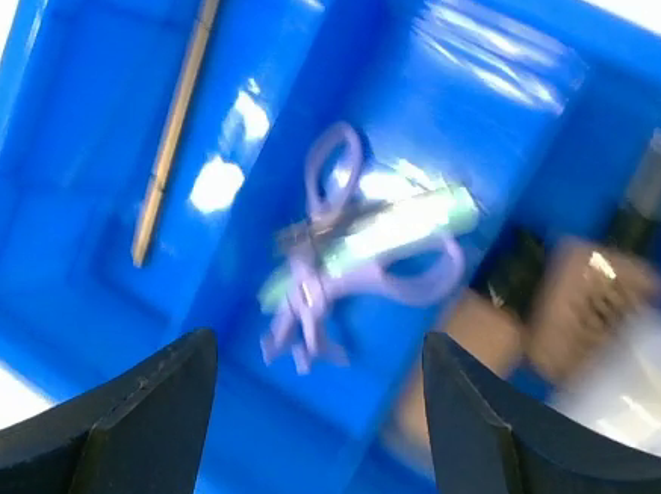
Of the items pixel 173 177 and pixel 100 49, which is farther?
pixel 173 177

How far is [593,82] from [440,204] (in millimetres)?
76

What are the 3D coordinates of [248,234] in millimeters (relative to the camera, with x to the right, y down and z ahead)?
(-33, -5, 245)

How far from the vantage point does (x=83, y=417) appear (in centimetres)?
8.7

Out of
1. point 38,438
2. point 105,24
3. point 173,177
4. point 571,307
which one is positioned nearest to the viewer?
point 38,438

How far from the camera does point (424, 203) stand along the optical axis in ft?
0.793

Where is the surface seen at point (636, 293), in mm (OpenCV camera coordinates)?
(103, 16, 197)

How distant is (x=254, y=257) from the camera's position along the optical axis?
26.2 centimetres

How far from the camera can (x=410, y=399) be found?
23.0cm

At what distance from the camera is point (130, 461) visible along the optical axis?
0.293ft

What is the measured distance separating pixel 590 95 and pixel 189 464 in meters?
0.172

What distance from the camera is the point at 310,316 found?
0.247m

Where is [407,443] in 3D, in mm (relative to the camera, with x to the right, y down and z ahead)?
(31, 79, 234)

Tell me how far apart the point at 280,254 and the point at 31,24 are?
12.7cm

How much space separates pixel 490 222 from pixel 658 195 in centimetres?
5.8

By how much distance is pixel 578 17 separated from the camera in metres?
0.155

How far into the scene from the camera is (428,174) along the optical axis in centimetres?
24.7

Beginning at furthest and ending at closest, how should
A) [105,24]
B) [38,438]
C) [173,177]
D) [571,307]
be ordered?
[173,177]
[105,24]
[571,307]
[38,438]

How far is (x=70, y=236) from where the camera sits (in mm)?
272

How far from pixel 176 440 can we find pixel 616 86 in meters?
0.156

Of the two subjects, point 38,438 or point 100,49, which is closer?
point 38,438

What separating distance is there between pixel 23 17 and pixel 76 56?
0.90 inches

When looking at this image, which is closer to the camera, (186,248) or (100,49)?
(100,49)
